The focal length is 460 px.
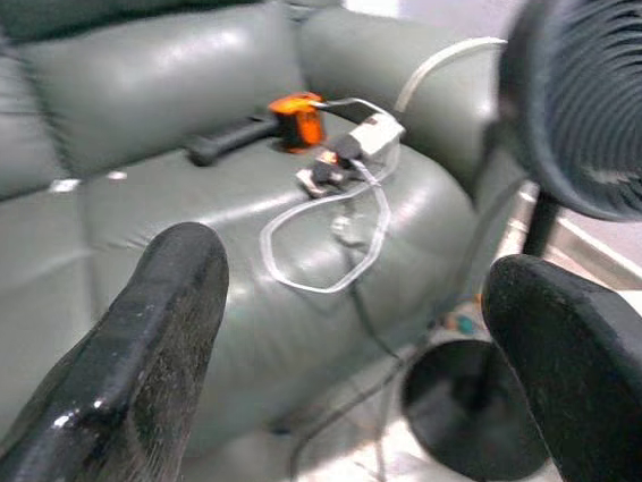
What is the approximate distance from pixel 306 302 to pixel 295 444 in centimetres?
38.8

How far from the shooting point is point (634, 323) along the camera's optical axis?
0.066 meters

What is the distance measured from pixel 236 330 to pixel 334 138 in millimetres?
450

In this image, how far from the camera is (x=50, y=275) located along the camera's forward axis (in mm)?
658

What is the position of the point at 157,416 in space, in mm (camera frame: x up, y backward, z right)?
(-24, -64, -22)

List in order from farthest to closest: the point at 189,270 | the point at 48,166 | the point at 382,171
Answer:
the point at 48,166, the point at 382,171, the point at 189,270

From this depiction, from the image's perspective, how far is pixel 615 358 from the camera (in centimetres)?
6.2

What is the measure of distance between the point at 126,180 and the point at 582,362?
2.925 ft

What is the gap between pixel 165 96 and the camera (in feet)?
2.929

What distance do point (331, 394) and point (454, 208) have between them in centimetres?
46.6

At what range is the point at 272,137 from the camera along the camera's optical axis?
0.914 m

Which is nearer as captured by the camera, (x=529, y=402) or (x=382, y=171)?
(x=529, y=402)

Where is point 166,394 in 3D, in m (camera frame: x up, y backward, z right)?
(-0.022, -0.066, -0.022)

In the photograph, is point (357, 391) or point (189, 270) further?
point (357, 391)

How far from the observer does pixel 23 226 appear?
0.780 meters

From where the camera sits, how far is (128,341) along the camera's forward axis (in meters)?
0.061

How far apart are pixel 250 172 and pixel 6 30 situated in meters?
0.510

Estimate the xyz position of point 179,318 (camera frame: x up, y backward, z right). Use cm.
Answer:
(-1.2, -7.0, -2.1)

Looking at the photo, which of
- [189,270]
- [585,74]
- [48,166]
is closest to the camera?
[189,270]

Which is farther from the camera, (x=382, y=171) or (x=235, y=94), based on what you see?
(x=235, y=94)

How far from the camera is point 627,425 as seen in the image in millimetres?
60

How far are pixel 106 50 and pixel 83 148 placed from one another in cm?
18.8

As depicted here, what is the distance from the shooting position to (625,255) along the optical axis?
1.080 metres
